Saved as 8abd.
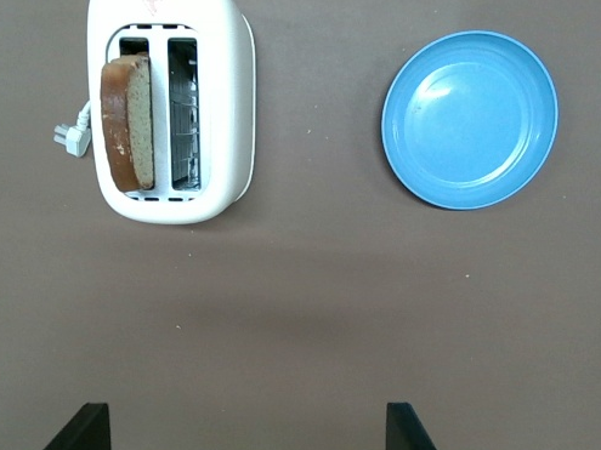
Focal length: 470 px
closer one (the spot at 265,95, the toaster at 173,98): toaster at 173,98
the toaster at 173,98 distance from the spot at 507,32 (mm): 385
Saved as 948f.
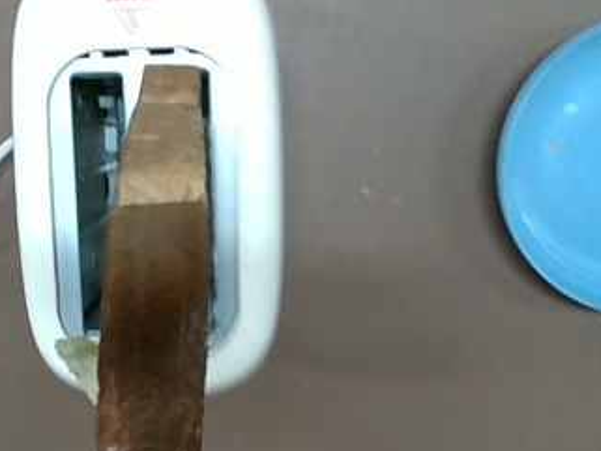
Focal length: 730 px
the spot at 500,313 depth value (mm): 531
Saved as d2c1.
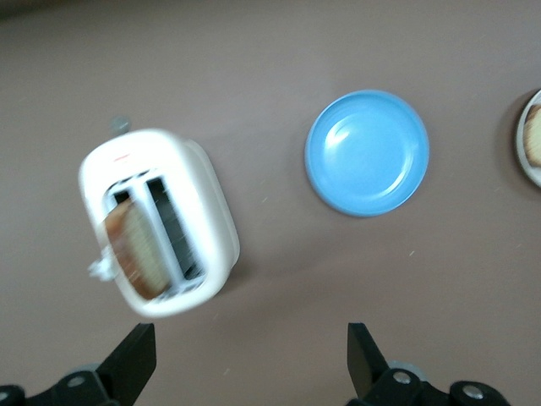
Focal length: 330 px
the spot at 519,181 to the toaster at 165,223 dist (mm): 582
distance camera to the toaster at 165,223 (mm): 395
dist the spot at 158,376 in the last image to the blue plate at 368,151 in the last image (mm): 521
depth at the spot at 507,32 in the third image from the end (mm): 543
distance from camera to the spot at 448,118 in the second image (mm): 506
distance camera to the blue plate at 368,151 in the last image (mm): 539
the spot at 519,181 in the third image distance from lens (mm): 559
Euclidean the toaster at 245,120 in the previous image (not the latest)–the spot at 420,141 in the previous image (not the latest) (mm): 199
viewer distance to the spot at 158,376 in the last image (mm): 556
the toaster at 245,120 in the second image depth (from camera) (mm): 338
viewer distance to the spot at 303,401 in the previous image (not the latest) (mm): 527
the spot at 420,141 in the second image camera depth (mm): 507
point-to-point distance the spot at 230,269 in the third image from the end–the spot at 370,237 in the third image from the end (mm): 182
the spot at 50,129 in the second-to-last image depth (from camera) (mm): 328
